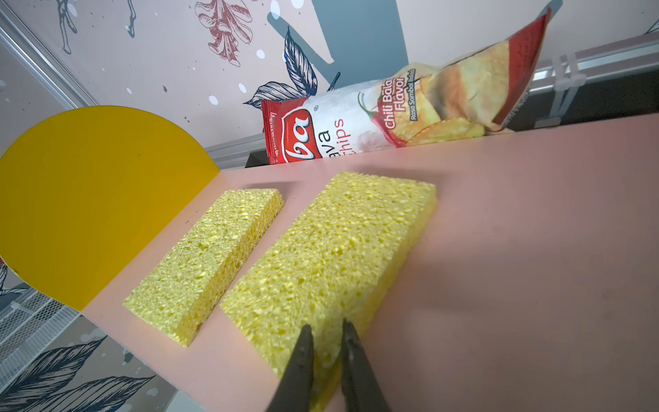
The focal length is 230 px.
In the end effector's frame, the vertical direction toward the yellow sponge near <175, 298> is down.
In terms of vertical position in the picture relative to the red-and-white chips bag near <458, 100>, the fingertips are further down.
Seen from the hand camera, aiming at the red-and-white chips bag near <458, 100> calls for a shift up.
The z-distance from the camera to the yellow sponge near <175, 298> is 15.4 centimetres.
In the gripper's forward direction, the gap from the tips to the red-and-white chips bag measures 11.2 centimetres.
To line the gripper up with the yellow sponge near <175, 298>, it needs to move 10.0 centimetres to the left.
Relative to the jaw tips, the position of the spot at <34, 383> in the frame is lower.
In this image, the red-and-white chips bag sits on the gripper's right.
